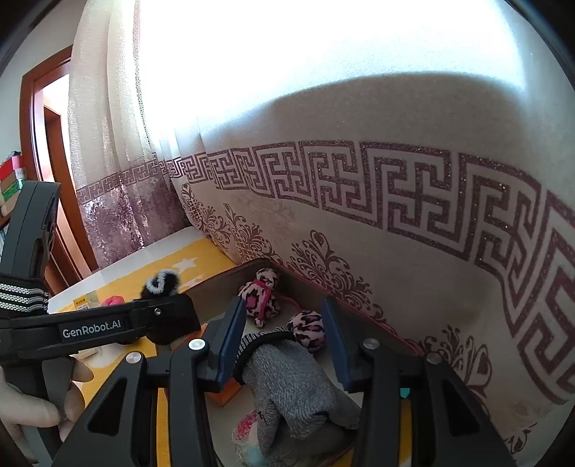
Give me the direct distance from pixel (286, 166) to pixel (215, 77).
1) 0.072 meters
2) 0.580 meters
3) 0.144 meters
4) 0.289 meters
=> 3) 0.144 meters
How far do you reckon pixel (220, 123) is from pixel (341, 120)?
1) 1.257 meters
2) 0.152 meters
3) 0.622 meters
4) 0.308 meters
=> 2) 0.152 meters
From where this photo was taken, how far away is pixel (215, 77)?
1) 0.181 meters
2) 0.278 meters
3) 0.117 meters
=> 1) 0.181 meters
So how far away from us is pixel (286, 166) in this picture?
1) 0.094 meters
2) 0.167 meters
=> 2) 0.167 meters
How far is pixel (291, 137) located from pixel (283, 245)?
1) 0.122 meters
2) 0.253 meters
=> 1) 0.122 meters
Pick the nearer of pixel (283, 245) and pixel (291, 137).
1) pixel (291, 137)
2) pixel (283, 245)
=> 1) pixel (291, 137)
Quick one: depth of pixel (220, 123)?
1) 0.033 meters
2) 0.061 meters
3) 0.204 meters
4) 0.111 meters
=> 3) 0.204 meters
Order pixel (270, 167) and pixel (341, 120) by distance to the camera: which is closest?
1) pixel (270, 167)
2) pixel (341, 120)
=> 2) pixel (341, 120)
